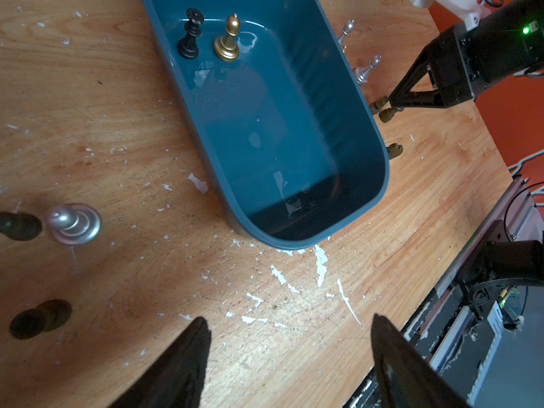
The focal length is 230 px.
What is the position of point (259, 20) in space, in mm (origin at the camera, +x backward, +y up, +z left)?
(-258, 197, 13)

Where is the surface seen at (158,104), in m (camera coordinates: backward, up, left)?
(-0.205, 0.081, 0.098)

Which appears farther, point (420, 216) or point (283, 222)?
point (420, 216)

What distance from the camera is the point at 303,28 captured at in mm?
239

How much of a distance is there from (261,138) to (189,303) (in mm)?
154

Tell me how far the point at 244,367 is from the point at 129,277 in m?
0.109

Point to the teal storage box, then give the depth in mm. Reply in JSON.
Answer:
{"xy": [275, 141], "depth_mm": 241}

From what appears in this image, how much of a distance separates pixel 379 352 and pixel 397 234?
241 mm

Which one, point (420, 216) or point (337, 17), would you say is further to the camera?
point (337, 17)

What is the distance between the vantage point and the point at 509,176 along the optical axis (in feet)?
1.560

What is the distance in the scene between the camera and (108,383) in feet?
0.510

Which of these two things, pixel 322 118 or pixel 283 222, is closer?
pixel 283 222

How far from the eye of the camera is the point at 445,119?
41.2cm

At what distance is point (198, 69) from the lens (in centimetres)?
22.3

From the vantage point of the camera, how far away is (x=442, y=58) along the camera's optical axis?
22.1cm

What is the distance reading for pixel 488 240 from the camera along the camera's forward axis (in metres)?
0.368

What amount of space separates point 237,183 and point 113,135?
101mm

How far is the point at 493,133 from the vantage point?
0.528 m
